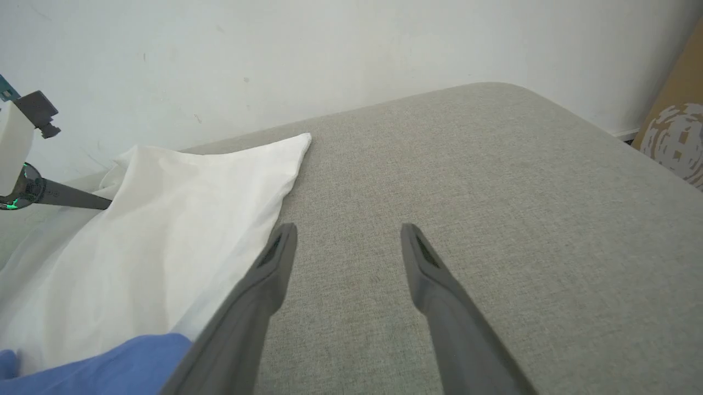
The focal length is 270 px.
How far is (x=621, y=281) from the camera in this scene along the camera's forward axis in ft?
0.519

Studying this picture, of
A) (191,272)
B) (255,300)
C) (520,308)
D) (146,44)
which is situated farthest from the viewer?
(146,44)

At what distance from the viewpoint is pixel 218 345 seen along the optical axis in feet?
0.208

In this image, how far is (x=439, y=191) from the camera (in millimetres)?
235

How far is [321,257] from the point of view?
0.666ft

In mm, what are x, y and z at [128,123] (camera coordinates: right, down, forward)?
(-439, -146, 531)

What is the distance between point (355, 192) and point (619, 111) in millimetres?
807

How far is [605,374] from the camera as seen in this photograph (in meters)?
0.129

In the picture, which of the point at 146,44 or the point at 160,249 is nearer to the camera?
the point at 160,249

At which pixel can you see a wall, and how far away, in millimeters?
(274, 55), 481 millimeters

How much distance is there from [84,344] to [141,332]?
0.170ft

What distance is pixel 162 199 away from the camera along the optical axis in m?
0.274

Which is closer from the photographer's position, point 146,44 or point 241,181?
point 241,181

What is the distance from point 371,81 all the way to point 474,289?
0.463 metres

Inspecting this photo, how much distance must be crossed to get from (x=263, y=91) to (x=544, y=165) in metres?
0.473

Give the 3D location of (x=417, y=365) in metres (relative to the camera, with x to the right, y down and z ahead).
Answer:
(0.038, 0.093, 0.147)

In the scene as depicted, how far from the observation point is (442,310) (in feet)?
0.234

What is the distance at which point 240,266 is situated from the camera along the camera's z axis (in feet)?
0.635
